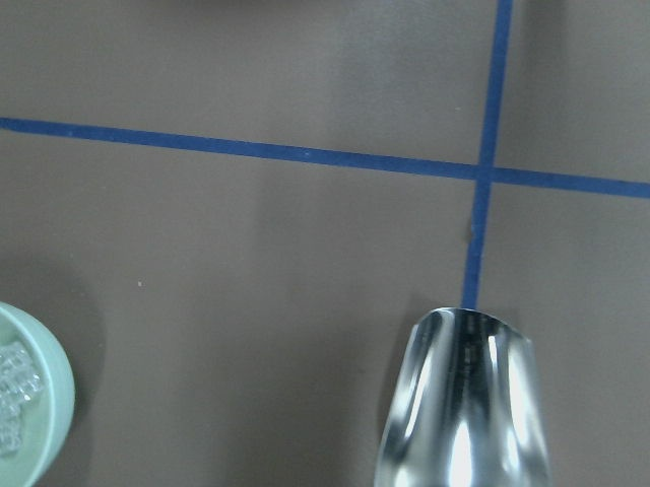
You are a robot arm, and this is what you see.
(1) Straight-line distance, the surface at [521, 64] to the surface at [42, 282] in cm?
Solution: approximately 36.1 centimetres
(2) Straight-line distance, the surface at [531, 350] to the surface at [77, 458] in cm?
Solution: approximately 30.9 centimetres
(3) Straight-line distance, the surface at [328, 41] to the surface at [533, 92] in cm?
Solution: approximately 14.2 centimetres
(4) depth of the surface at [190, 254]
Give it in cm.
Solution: approximately 32.2 centimetres
